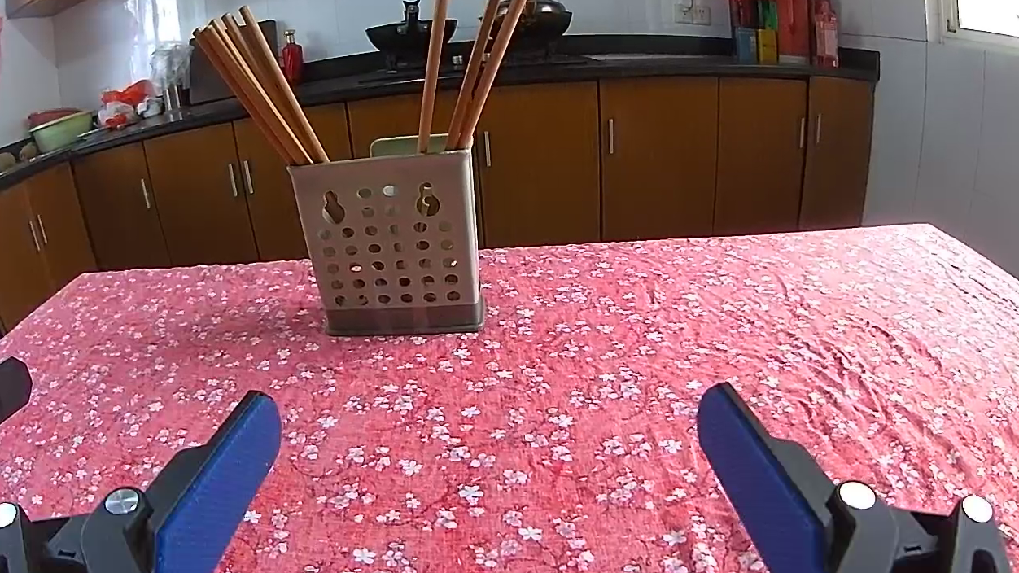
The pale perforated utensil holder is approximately 0.13 meters in width.
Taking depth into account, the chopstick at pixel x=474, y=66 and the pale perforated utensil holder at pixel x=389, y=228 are 0.13 meters apart.
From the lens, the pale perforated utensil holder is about 0.36 meters away.
